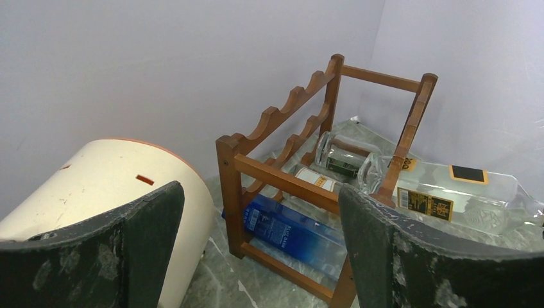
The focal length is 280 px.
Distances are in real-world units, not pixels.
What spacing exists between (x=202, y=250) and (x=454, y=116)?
700 mm

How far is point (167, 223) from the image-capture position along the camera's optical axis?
12.5 cm

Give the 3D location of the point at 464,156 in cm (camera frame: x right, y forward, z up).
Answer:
(51.6, 73.3, -0.3)

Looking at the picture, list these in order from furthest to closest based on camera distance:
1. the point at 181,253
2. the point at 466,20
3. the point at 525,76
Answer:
the point at 466,20 > the point at 525,76 > the point at 181,253

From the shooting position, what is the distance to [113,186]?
1.066ft

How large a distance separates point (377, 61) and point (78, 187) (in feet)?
2.713

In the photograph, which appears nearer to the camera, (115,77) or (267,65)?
(115,77)

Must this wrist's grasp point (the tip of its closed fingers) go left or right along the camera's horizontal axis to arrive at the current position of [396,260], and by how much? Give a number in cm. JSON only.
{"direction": "right", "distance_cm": 4.3}

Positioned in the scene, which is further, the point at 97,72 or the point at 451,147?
the point at 451,147

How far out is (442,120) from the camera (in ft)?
2.454

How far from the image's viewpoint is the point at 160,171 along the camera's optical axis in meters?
0.363

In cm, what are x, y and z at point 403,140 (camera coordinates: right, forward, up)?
(20.3, 42.2, 2.4)

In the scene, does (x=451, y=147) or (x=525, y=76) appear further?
(x=451, y=147)

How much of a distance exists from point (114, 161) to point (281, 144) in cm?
50.1

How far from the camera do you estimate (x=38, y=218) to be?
0.937 ft

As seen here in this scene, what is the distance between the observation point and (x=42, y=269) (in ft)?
0.189

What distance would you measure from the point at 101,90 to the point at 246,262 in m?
0.400

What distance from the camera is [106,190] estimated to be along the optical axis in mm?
319

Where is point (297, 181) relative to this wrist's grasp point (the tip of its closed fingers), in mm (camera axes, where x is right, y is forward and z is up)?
(39, 192, -14)

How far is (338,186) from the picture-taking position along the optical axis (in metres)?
0.561

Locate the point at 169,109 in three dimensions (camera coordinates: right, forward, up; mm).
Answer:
(-204, 556, 93)

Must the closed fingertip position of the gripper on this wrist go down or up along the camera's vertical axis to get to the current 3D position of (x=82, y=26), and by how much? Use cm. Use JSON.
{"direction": "up", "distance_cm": 21.0}

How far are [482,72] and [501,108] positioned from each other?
0.093 m

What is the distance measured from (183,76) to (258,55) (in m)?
0.174

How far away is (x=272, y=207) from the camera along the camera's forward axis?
520 millimetres

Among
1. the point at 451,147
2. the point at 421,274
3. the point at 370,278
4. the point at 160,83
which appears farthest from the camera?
the point at 451,147

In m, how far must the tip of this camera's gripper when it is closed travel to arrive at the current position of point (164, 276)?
0.062
